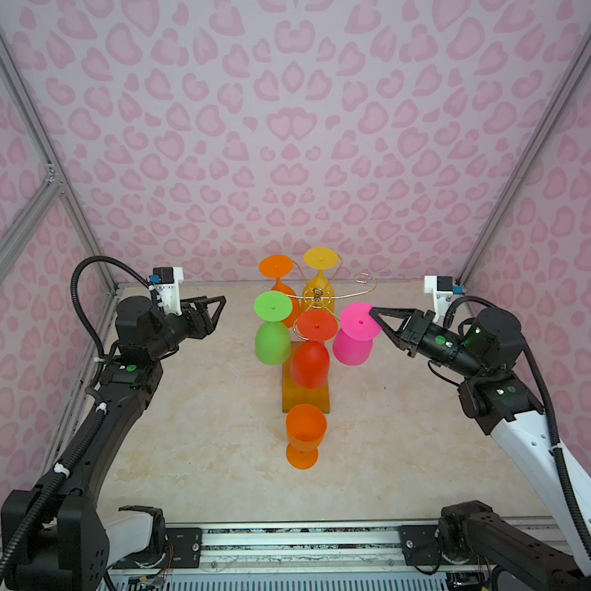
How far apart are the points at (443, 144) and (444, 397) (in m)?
0.644
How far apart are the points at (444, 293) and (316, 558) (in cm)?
57.3
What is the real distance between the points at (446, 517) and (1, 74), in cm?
123.7
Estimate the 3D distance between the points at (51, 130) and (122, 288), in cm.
50.2
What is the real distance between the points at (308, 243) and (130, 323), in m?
0.710
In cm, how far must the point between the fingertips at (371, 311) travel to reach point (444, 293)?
12.4
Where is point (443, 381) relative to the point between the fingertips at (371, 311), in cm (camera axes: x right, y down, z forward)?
10.1, 11.8, -6.4
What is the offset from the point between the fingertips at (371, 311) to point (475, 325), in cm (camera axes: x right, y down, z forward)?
11.3, 2.2, -13.6
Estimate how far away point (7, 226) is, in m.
0.793
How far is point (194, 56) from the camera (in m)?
0.783
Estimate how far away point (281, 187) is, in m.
1.007
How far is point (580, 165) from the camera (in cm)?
80.8
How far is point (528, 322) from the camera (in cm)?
97.7
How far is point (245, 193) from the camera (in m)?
1.021
